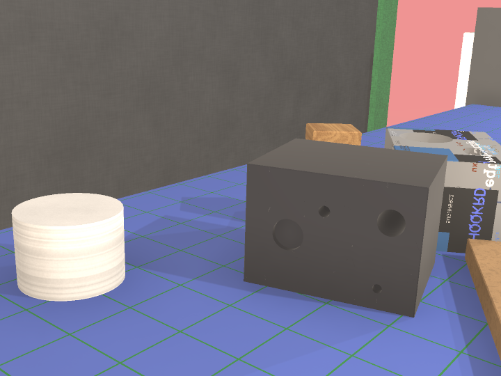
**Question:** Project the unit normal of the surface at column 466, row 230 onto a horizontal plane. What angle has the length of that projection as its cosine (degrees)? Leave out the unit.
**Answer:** 0

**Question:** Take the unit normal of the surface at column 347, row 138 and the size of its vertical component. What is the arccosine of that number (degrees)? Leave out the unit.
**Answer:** 90

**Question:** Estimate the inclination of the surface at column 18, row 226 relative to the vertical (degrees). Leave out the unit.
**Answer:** 0

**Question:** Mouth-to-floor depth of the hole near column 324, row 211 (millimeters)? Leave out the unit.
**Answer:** 9

